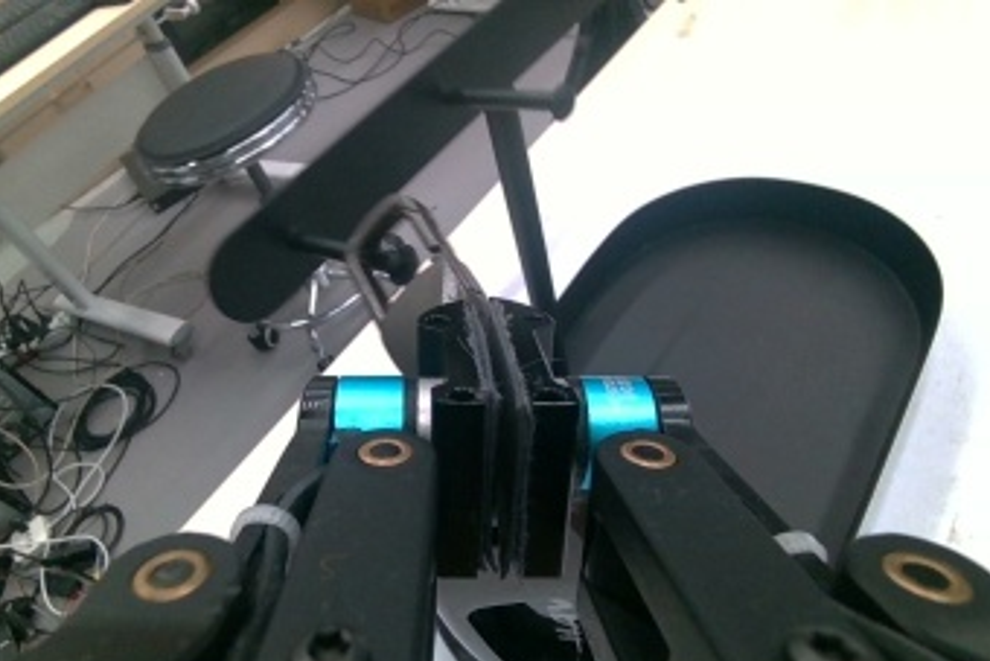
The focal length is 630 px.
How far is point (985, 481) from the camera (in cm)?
24.5
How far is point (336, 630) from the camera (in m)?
0.049
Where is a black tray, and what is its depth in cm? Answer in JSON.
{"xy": [758, 292], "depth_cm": 33.2}
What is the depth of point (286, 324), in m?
1.377
